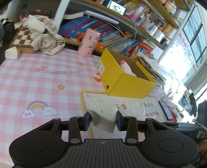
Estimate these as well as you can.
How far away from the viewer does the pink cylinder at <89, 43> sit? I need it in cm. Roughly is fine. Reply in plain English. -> The camera sees the pink cylinder at <89, 43> at a depth of 48 cm.
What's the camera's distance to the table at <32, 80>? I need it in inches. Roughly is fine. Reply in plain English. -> Relative to the camera, the table at <32, 80> sits at a depth of 10 in.
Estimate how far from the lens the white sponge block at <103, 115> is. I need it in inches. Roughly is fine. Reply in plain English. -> The z-distance from the camera to the white sponge block at <103, 115> is 5 in.
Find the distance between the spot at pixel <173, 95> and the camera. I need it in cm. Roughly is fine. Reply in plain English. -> The depth of the spot at pixel <173, 95> is 151 cm.
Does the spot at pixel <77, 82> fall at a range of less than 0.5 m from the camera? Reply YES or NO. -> YES
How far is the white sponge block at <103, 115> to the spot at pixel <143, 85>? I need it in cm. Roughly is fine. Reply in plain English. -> Going straight from the white sponge block at <103, 115> to the spot at pixel <143, 85> covers 34 cm.
